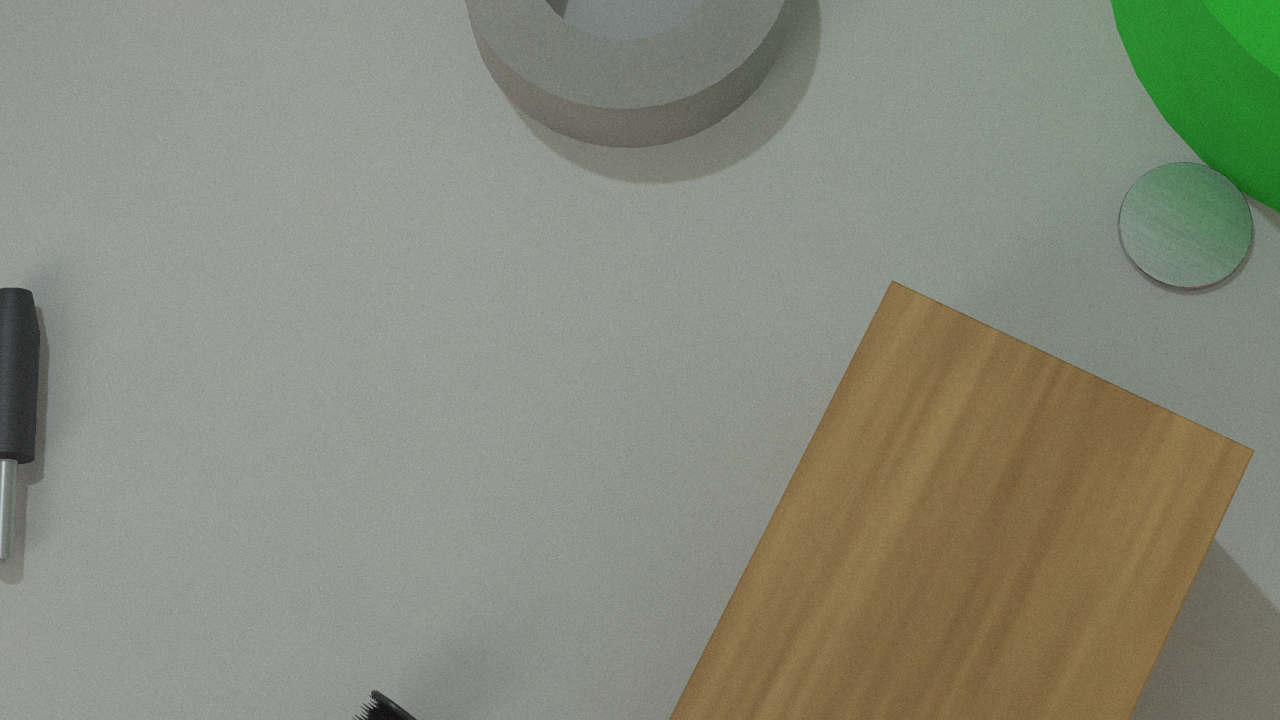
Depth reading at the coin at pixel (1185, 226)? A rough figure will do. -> 47 cm.
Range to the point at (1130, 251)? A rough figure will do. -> 47 cm.
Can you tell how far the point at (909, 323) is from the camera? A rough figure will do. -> 42 cm.
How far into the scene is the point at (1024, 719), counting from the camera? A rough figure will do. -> 40 cm.
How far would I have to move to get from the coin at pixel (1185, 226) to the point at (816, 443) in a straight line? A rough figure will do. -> 9 cm.
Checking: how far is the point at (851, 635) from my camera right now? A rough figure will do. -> 41 cm.
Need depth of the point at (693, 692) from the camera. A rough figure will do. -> 41 cm.
